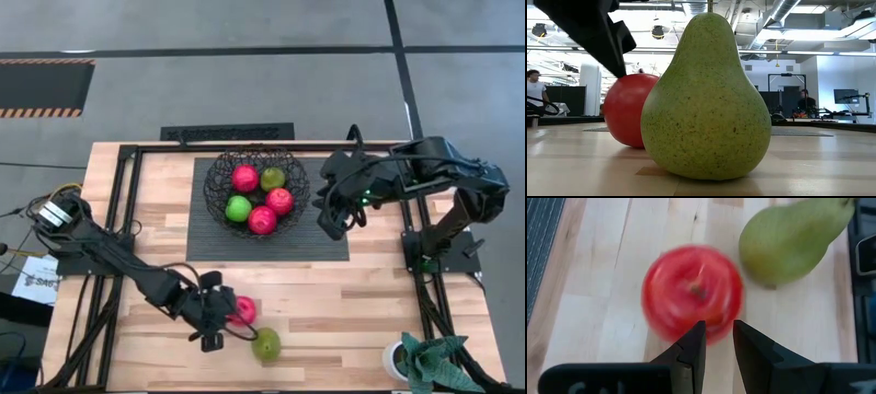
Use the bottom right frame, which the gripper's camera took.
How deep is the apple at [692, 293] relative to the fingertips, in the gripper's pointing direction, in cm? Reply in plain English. The apple at [692, 293] lies ahead of the gripper tips, along the gripper axis, by 1.8 cm.
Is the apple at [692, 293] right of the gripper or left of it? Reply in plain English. Horizontally, the apple at [692, 293] is offset from the gripper to the left.
